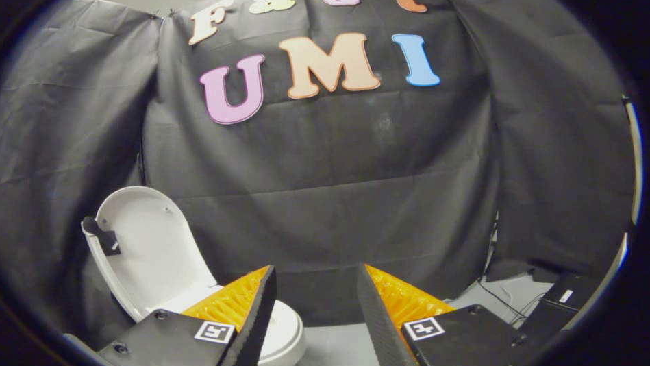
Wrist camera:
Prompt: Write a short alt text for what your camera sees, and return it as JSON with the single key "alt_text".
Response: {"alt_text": "A robot gripper with orange and black fingers in front of a white toilet-like object with its lid up, against a black cloth backdrop decorated with colourful letters."}

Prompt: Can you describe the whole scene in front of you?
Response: My two gripper fingers, orange and black with square printed markers by them, reach in from the bottom of the view. A white toilet-like object with a raised lid is on the left, and some dark equipment and thin cables are on the right. Behind it all hangs a creased black cloth with large colourful letters, including U, M and I.

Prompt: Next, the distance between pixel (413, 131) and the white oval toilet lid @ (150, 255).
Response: It comes to 1.000 m.

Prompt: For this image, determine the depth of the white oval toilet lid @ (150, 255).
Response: Around 0.468 m.

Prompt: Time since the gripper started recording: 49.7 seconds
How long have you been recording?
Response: 49.7 seconds

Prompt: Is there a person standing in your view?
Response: No, nobody is visible.

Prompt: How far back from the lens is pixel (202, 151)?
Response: Close to 0.806 m.

